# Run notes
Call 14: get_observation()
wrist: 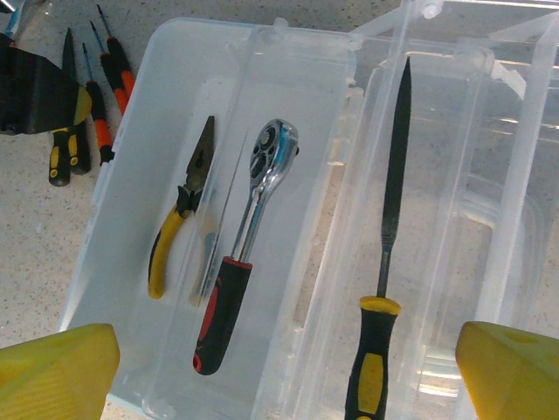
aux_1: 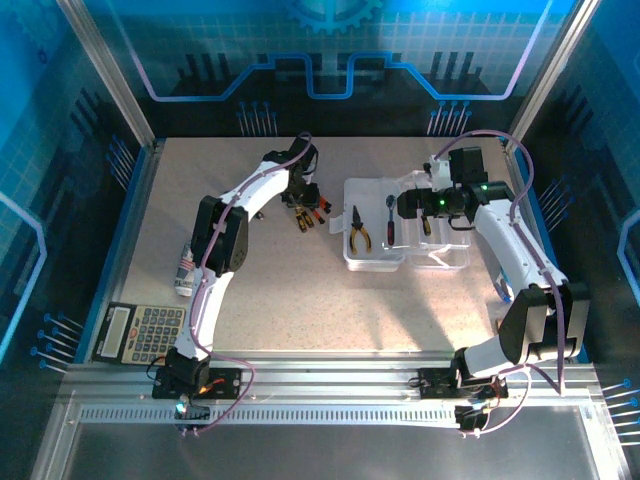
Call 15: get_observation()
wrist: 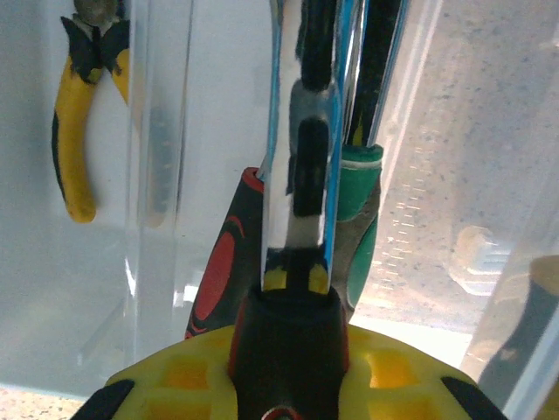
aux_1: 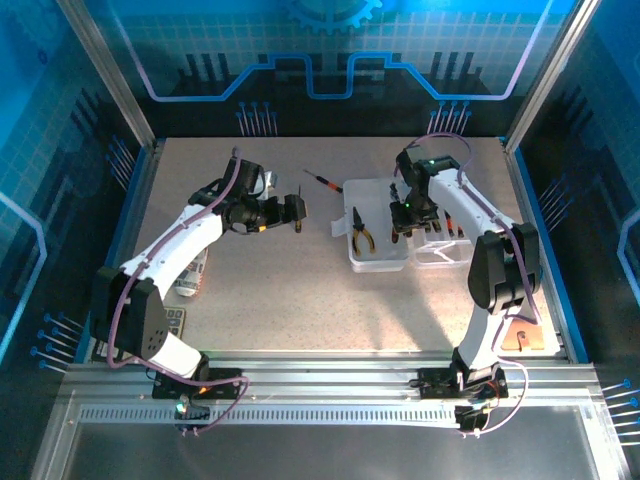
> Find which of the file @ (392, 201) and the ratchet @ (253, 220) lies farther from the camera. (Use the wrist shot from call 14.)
the ratchet
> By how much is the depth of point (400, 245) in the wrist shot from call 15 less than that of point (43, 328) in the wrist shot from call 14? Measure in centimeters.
13.2 cm
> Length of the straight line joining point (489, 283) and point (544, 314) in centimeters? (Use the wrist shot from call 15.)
4.1 cm
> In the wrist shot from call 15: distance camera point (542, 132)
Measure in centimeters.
16.5 cm
